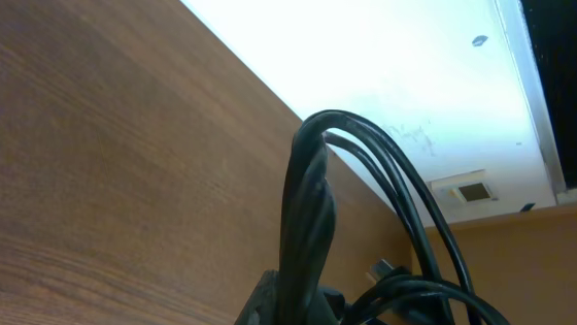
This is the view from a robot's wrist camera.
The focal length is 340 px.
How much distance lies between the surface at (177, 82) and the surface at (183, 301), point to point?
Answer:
~28.5 cm
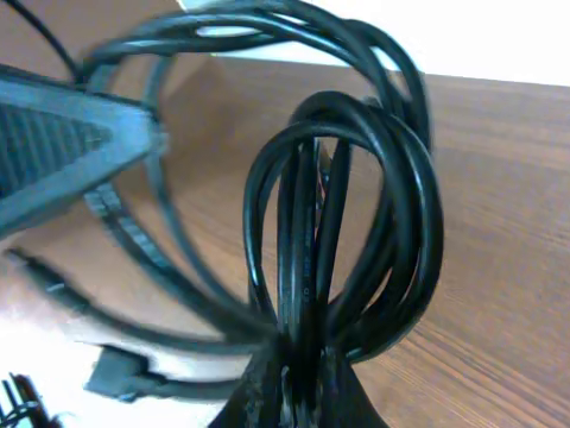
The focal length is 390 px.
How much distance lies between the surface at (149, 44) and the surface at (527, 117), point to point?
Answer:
~52.3 cm
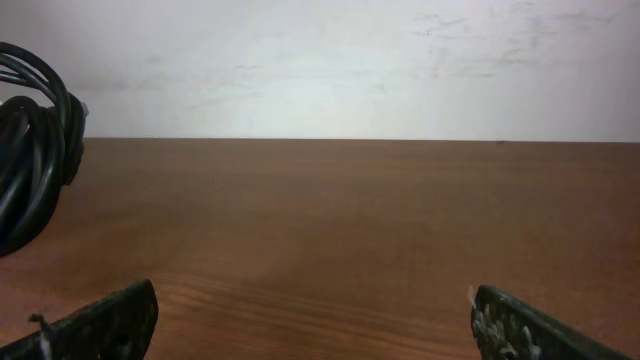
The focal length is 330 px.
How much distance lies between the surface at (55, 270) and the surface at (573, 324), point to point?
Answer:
~53.4 cm
